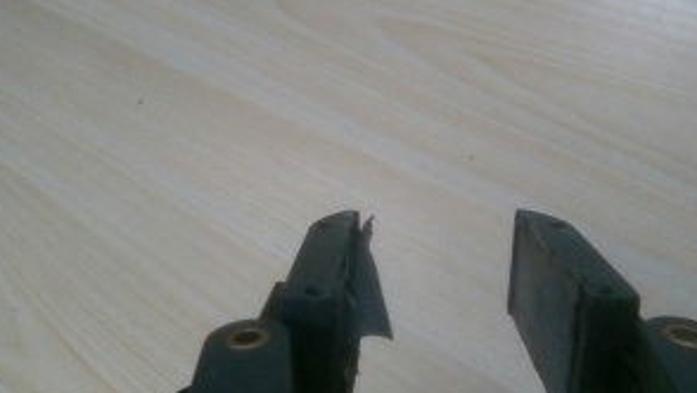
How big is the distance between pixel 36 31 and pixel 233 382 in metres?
0.299

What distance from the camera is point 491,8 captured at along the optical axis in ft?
0.745

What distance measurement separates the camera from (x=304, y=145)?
21.3cm

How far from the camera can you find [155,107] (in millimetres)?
244

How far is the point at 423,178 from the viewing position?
19.3 centimetres

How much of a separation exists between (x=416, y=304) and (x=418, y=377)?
0.079 feet

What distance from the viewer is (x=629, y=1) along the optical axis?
0.691 ft

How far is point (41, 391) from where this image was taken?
184 mm

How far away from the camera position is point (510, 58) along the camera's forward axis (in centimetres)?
21.1

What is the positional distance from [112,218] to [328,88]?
0.104 metres

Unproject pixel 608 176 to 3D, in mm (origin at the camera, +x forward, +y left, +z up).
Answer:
(175, -92, 7)

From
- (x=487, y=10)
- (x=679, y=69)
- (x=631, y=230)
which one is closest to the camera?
(x=631, y=230)

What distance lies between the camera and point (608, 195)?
0.564 ft

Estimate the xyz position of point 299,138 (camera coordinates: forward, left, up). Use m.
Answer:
(0.216, 0.019, 0.024)

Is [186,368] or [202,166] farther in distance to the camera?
[202,166]

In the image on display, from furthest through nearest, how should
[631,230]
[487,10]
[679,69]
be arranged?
[487,10] > [679,69] > [631,230]

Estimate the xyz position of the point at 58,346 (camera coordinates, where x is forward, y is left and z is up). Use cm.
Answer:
(19.2, 10.5, -5.5)

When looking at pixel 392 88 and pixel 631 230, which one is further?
pixel 392 88

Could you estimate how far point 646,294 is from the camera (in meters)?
0.153

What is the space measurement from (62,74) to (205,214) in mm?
127

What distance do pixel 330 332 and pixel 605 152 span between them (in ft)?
0.480

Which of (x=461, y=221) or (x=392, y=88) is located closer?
(x=461, y=221)

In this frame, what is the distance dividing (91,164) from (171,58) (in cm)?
6.4
